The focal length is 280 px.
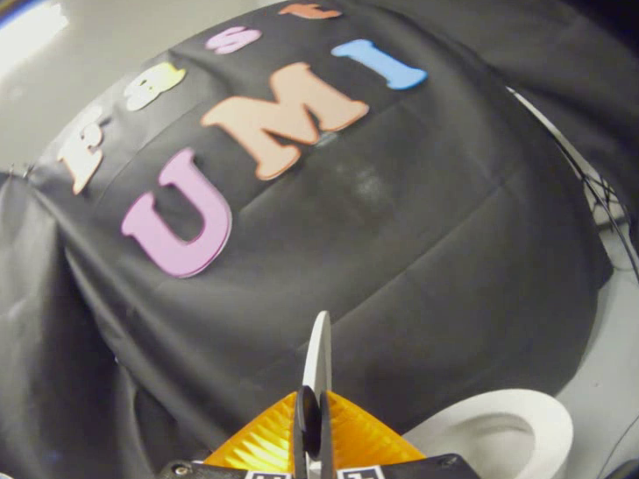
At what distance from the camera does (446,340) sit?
0.49m

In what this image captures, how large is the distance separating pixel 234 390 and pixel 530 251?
0.74 metres

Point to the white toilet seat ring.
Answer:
[550, 436]

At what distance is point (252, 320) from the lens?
1.790ft

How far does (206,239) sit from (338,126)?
0.41m

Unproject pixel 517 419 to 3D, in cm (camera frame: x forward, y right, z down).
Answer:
(25.8, 31.1, 30.2)

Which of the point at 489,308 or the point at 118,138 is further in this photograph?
the point at 118,138

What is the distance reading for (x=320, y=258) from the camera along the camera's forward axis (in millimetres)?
548

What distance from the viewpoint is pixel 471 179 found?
529mm

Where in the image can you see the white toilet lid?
(319,350)

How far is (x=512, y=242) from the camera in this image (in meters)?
0.50

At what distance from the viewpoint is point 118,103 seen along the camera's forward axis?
0.73 m

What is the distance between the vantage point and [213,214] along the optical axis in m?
0.60

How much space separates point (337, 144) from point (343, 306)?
38.8cm

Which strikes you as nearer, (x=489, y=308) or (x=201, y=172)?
(x=489, y=308)

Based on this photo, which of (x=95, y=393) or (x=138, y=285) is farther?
(x=138, y=285)

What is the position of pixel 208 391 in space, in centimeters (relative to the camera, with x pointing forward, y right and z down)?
(50.9, -25.3, 38.6)

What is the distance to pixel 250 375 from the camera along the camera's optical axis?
52.7 cm

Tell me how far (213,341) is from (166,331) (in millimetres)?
129
